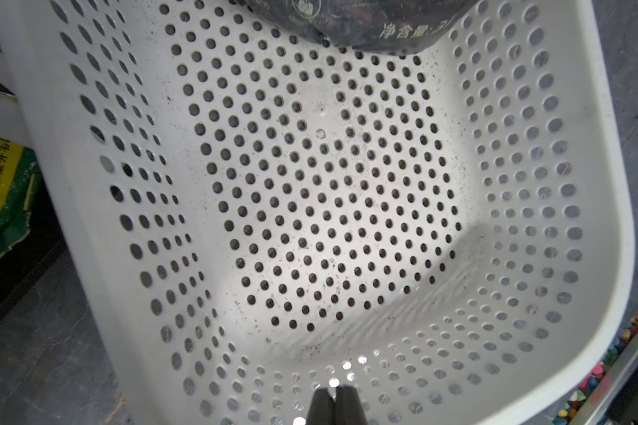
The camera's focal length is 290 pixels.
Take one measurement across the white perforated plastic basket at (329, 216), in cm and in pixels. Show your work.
True span ≈ 24.6 cm
Edge pixels: (69, 244), (633, 244)
Apparent span = 633 - 69 = 564 px
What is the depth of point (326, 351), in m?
0.195
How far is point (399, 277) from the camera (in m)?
0.208
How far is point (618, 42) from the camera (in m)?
0.252
